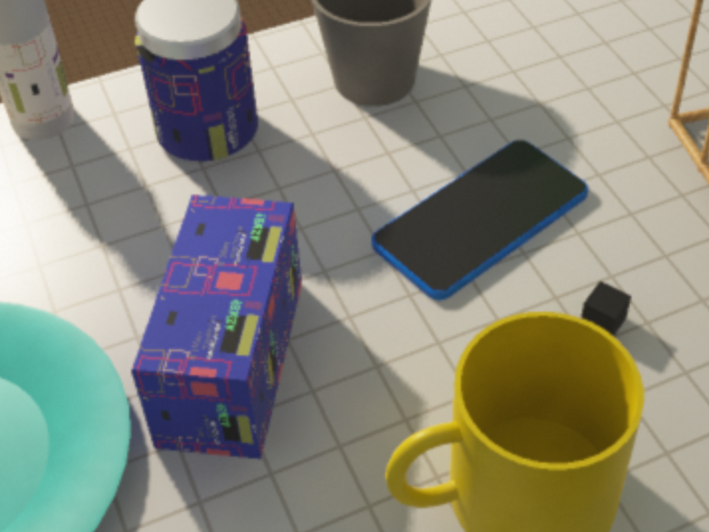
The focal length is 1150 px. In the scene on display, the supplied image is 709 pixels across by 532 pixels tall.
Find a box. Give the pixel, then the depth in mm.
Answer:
[221, 328], 608 mm

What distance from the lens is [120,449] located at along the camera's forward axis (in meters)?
0.63

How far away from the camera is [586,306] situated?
67.7cm

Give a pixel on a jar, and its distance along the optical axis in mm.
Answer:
(197, 70), 728 mm

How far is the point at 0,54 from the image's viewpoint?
75.9 cm

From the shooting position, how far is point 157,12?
736mm

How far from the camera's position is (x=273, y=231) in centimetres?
65.1

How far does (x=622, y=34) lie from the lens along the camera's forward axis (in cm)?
87.3

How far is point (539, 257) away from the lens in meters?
0.73

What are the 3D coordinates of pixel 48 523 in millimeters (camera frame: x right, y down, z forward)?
(-157, 131, 611)

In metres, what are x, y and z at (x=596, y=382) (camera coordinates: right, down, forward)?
(0.126, 0.060, 0.597)

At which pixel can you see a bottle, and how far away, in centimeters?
[18,42], 75.3 centimeters

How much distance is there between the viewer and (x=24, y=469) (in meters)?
0.64

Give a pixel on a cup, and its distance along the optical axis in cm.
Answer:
(382, 48), 77.6 cm
